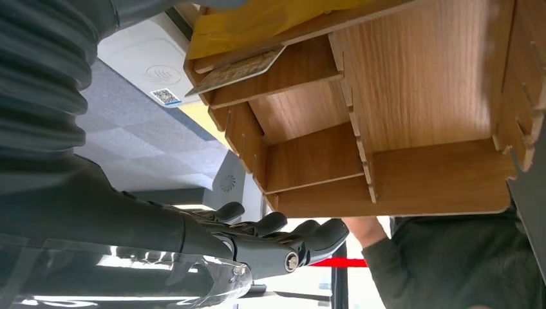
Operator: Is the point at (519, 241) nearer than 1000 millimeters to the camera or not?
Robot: yep
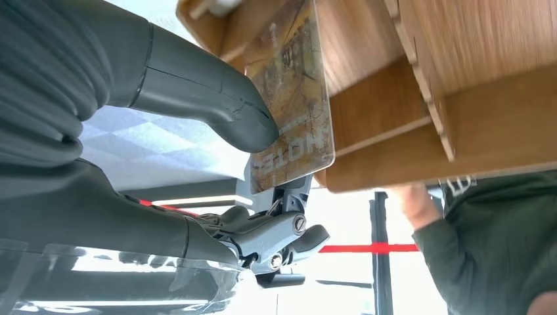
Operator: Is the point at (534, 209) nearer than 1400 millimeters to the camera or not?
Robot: yep
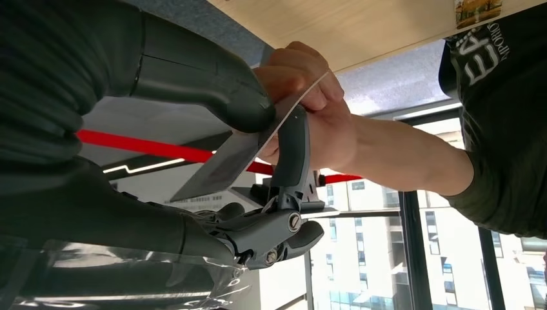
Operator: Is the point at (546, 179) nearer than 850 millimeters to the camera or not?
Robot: yep
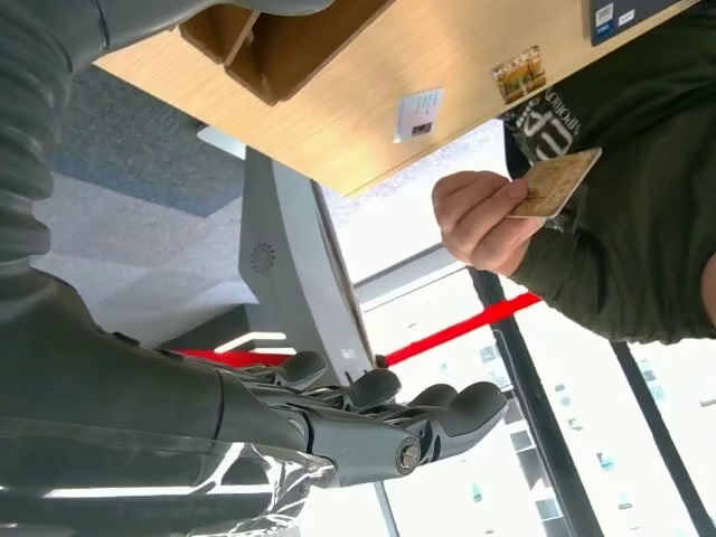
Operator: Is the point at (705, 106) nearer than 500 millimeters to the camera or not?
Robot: nope
